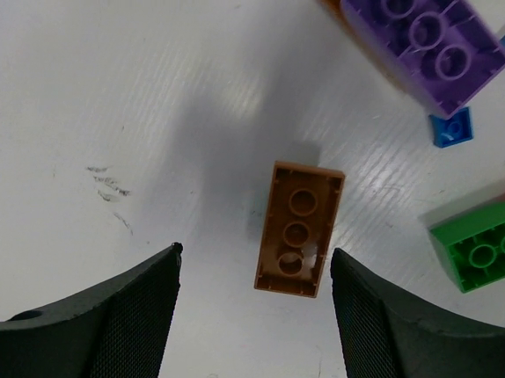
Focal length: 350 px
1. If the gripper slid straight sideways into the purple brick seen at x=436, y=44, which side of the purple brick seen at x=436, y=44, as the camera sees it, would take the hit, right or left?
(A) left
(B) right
A
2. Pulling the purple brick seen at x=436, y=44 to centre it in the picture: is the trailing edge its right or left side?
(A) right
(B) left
A
